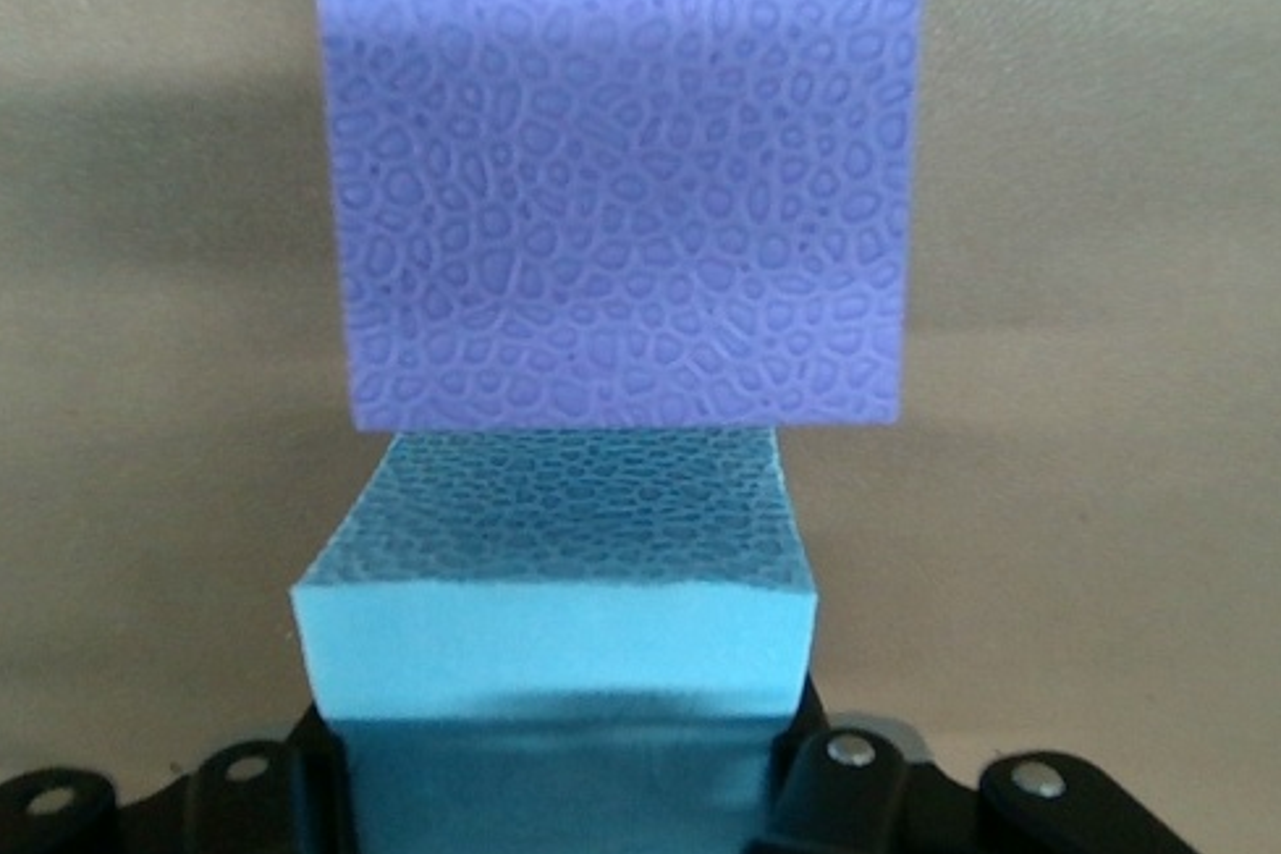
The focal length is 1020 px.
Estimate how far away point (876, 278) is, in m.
0.10
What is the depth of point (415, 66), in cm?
9.9
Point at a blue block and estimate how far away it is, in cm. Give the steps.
Location: (622, 66)
Edges: (331, 140), (910, 134)
Apparent size = sqrt((910 - 331)^2 + (140 - 134)^2) = 579 px
Physical size ≈ 5.8 cm
Distance = focal length * physical size / apparent size = 1020 * 5.8 / 579 = 10.2 cm
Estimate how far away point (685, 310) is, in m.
0.11
